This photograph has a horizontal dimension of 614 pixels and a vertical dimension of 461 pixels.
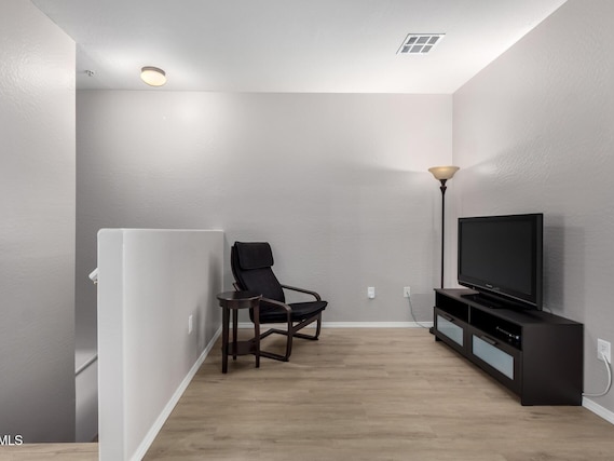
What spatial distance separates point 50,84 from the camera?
237cm

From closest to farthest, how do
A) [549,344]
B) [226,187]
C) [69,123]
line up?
[549,344]
[69,123]
[226,187]

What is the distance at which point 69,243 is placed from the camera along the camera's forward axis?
2.56 metres

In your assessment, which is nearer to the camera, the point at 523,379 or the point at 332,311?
the point at 523,379

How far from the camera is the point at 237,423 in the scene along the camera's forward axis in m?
1.93

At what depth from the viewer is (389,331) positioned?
3759 mm

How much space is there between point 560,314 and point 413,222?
1.74m

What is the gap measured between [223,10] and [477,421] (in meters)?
3.10

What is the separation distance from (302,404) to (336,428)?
0.32m

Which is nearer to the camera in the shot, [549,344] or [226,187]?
[549,344]

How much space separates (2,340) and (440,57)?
3877 mm

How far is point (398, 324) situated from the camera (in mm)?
3932

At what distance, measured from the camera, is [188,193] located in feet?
12.5

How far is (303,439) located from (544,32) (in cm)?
319

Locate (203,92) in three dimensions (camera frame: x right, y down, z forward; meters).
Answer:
(-1.17, -1.55, 3.80)

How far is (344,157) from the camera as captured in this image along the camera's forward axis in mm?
3921

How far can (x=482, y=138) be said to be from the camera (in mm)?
3416

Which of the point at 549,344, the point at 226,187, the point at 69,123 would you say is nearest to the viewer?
the point at 549,344

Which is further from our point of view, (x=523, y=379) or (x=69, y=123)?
(x=69, y=123)

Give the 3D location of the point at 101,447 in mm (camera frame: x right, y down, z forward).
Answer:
(-877, 926, 1422)

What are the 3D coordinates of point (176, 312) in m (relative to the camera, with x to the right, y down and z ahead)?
(-0.86, 0.54, 2.22)

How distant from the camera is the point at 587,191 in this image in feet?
7.28

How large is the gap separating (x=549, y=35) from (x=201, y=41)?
2.62 m
